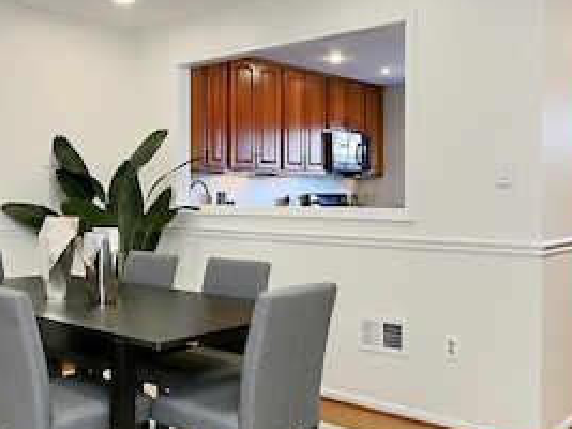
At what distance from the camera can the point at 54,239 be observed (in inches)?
118

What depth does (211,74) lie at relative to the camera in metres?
5.63

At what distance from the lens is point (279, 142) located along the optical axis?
6.44 metres

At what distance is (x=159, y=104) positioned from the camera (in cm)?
517

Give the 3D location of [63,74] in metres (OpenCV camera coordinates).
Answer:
(-1.60, -1.00, 4.89)

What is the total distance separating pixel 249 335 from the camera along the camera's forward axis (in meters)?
2.21

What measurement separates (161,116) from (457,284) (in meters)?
2.61

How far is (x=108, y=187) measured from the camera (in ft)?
17.1

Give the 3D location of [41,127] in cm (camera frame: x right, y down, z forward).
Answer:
(-172, -61, 478)

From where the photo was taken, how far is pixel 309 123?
6792 millimetres

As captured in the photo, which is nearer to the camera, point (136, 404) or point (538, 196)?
point (136, 404)

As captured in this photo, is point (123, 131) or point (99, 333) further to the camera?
point (123, 131)

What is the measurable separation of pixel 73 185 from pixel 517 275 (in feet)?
9.85

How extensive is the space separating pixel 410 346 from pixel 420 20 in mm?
1770

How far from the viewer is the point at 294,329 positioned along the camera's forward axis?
7.48 ft

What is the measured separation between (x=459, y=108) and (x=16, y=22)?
2.99 m

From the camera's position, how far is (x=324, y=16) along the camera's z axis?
418 cm

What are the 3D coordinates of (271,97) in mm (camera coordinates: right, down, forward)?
(-148, -1065, 6320)

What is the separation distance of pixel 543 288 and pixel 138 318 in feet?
6.49

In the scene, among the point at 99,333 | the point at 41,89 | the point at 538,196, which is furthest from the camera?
the point at 41,89

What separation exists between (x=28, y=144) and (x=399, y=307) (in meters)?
2.76

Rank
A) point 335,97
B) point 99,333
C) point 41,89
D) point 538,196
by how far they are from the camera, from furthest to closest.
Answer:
point 335,97, point 41,89, point 538,196, point 99,333

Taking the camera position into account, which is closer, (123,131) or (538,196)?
(538,196)
